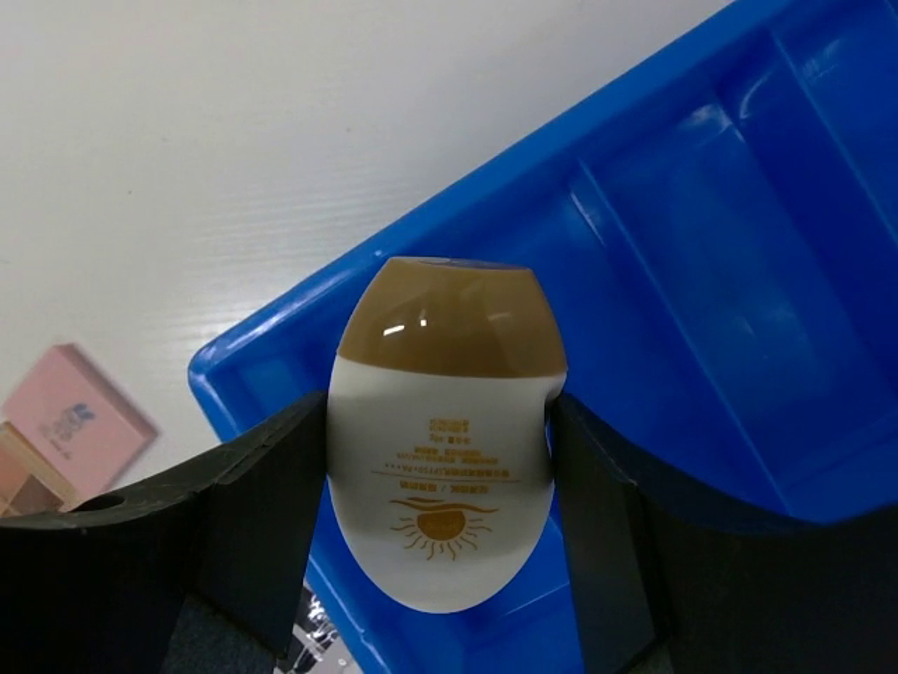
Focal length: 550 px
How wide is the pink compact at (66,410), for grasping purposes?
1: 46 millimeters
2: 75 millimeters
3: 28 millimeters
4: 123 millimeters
2: 75 millimeters
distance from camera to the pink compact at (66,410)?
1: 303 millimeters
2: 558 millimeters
1: 303 millimeters
